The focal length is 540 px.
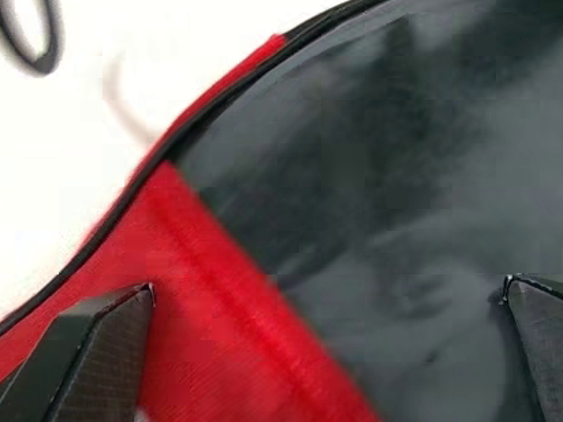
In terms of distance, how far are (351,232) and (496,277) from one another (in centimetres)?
3.0

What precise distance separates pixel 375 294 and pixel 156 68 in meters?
0.103

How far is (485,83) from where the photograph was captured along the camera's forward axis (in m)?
0.132

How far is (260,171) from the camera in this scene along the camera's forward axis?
0.406ft

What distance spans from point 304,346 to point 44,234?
0.079 metres

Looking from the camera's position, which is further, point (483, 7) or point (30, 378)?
point (483, 7)

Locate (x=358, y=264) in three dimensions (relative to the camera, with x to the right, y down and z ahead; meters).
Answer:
(0.016, 0.011, 0.112)

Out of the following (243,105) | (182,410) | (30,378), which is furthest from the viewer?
(243,105)

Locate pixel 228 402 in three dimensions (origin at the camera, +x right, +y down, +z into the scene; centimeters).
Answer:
(-0.9, 3.4, 9.5)

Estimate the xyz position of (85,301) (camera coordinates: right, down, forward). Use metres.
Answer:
(-0.031, 0.015, 0.085)

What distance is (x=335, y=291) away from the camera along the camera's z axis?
111 mm

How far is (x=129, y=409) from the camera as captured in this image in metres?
0.083

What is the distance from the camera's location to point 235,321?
10.4 centimetres

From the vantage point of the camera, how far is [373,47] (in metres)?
0.141

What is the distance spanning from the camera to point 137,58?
0.174 m

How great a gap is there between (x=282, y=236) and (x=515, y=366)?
52 millimetres

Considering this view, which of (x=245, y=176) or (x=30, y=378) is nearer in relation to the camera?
(x=30, y=378)

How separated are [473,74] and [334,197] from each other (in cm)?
4.8

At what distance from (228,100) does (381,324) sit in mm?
65

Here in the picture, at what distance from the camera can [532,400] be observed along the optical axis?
0.095m

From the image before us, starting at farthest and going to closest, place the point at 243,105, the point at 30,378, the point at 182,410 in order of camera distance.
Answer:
the point at 243,105 → the point at 182,410 → the point at 30,378

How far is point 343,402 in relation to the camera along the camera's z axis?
0.092m

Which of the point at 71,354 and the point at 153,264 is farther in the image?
the point at 153,264
